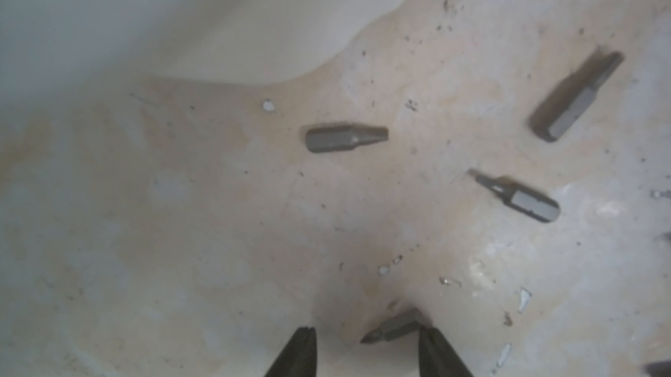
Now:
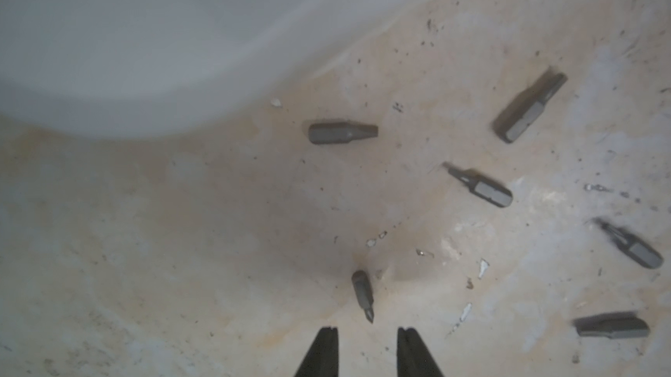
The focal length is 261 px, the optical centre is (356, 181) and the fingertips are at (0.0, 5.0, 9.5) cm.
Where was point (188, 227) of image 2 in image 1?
[171, 255]
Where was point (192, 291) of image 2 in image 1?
[177, 330]
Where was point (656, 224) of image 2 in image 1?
out of view
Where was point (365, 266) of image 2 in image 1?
[376, 298]
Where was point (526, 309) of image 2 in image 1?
[582, 351]
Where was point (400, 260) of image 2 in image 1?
[420, 290]
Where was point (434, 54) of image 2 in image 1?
[454, 40]
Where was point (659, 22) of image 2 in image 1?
out of view
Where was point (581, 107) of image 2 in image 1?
[641, 94]
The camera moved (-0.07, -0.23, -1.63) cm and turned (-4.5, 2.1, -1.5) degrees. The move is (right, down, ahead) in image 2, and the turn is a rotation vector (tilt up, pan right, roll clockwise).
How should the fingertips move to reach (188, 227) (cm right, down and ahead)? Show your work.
Match in image 1: (171, 255)
Lens distortion: small
Corrected for the turn = (171, 255) rotated by (4.5, -2.1, 1.5) degrees = (158, 230)
Disparity in x = 158 − 188 = -30 px
Pixels from centre = 158 − 356 = -198 px
Depth = (focal length × move right − pixels from centre × move ahead) / disparity = (261 × (-0.07) − (-198) × (-1.63)) / (-30) = (-18.27 − 322.74) / (-30) = -341.01 / (-30) = 11.4 cm
Right of the camera = (x − centre x) × depth / focal length = (188 − 356) × 11.4 / 261 = -7.3 cm
Down from the camera = (y − centre y) × depth / focal length = (227 − 181) × 11.4 / 261 = 2.0 cm
Offset = (right, down, depth) − fingertips = (-7.3, 2.0, 11.4) − (0.0, 5.0, 9.5) = (-7.3, -3.0, 1.9) cm
Would the fingertips close on that exact spot? no
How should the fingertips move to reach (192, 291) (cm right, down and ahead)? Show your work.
Match in image 1: (177, 330)
Lens distortion: small
Corrected for the turn = (177, 330) rotated by (4.5, -2.1, 1.5) degrees = (167, 303)
Disparity in x = 167 − 192 = -25 px
Pixels from centre = 167 − 356 = -189 px
Depth = (focal length × move right − pixels from centre × move ahead) / disparity = (261 × (-0.07) − (-189) × (-1.63)) / (-25) = (-18.27 − 308.07) / (-25) = -326.34 / (-25) = 13.1 cm
Right of the camera ≈ -8.3 cm
Down from the camera ≈ 5.1 cm
Offset = (right, down, depth) − fingertips = (-8.3, 5.1, 13.1) − (0.0, 5.0, 9.5) = (-8.3, 0.1, 3.6) cm
Would the fingertips close on that exact spot? no
